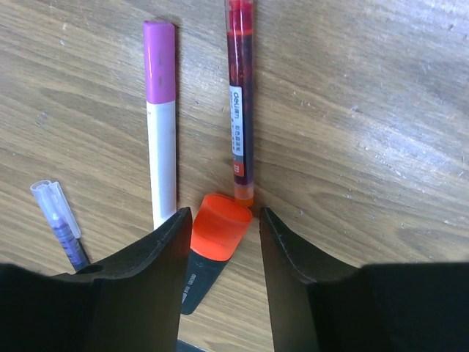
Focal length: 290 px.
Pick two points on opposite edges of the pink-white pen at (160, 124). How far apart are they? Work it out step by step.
Actual size ≈ 1.2 cm
Edge pixels: (147, 125), (175, 124)
Apparent size = √((175 − 147)² + (125 − 124)²) = 28 px
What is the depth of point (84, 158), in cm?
15.9
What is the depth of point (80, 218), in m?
0.187
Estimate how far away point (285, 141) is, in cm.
12.7
